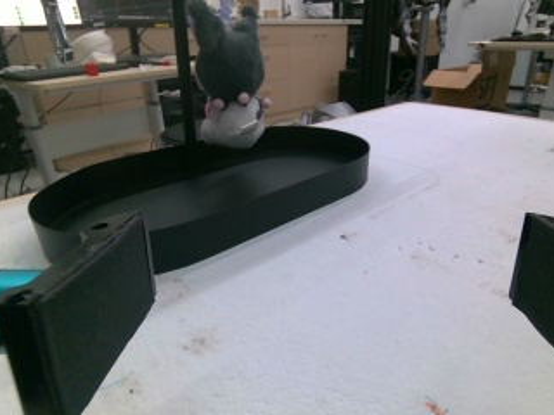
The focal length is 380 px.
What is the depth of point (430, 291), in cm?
21.1
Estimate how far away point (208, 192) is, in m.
0.34
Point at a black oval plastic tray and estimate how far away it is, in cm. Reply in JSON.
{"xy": [213, 194], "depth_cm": 33.9}
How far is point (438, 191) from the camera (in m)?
0.34
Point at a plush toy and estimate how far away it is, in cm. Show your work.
Position in the image: (229, 63)
Edges: (225, 26), (238, 148)
Size in pixels = √((238 − 225)² + (148 − 26)²) = 123 px
Actual size ≈ 10.5 cm
Distance from the camera = focal length × actual size ÷ size in pixels = 380 × 10.5 ÷ 123 = 32.4 cm
